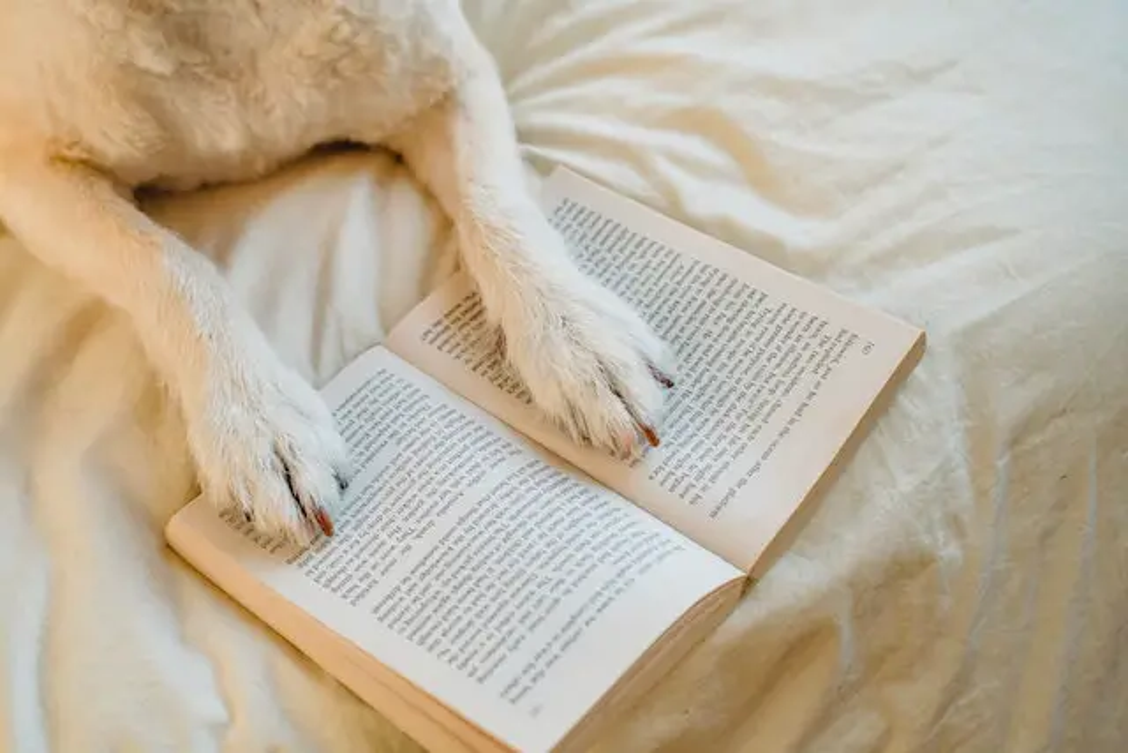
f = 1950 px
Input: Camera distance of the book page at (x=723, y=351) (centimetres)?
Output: About 78.6cm.
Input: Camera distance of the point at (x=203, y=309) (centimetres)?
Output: About 78.8cm.
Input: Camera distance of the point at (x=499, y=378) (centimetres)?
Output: About 78.9cm.
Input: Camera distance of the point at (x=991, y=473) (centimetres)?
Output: About 73.9cm.
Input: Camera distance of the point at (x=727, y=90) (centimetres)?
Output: About 87.1cm.
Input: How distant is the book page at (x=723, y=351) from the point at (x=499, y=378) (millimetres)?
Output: About 91mm.
